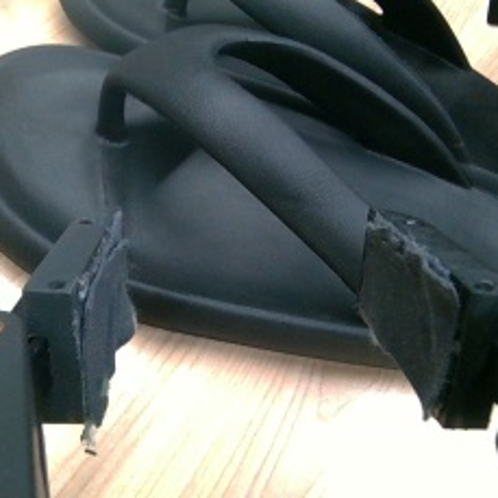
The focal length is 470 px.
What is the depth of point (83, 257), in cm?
8.2
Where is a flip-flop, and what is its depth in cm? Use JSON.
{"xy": [68, 155], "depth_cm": 17.9}
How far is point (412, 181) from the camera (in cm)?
21.3
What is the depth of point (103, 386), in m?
0.09
